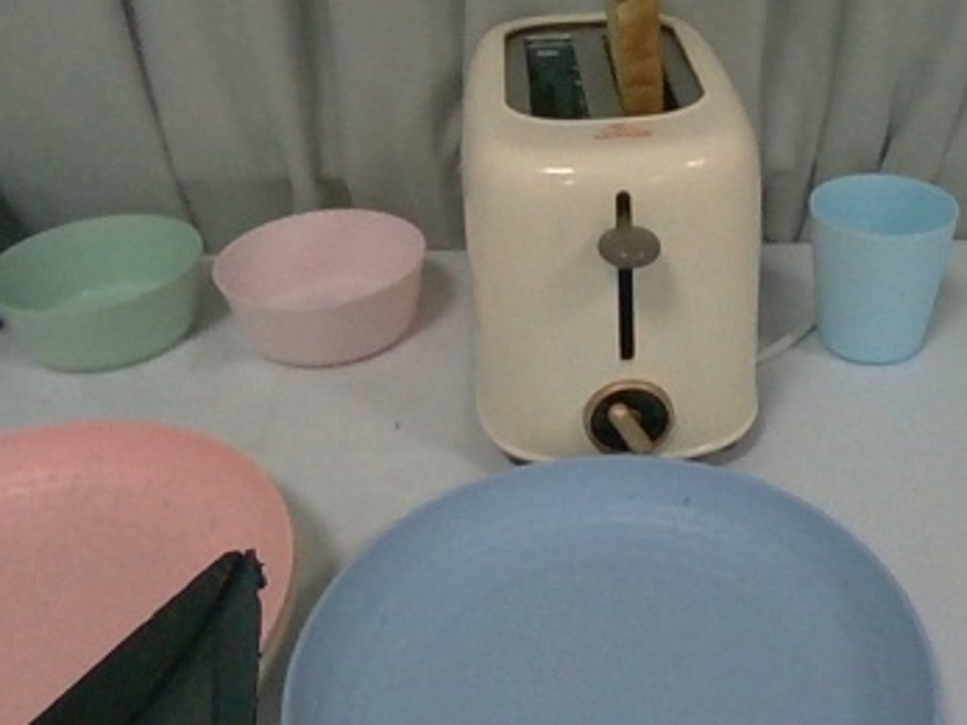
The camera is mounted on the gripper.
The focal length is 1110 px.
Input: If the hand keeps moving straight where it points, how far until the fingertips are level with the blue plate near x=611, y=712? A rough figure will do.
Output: About 20 centimetres along the axis.
